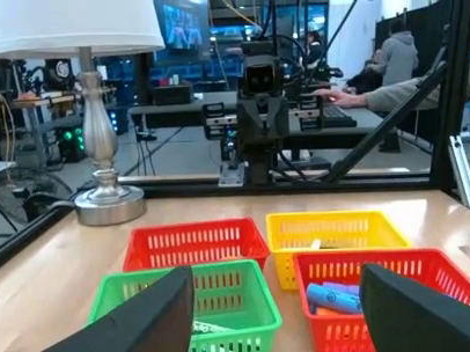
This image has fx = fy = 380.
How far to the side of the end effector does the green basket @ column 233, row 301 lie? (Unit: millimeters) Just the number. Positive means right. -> -16
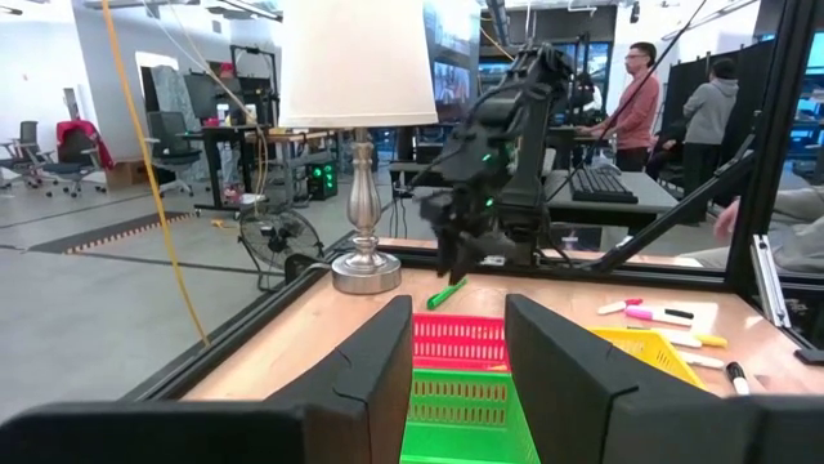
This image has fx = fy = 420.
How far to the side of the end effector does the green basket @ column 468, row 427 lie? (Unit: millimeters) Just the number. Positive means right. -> 41
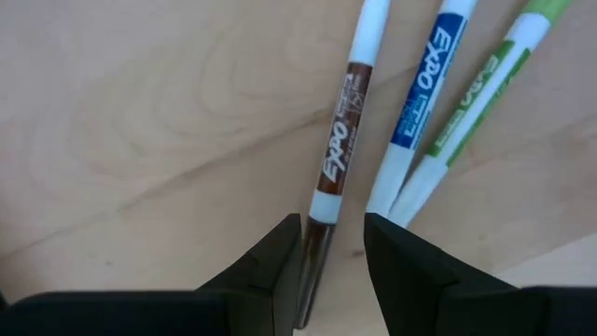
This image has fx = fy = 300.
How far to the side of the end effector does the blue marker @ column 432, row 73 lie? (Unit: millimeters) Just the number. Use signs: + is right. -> 34
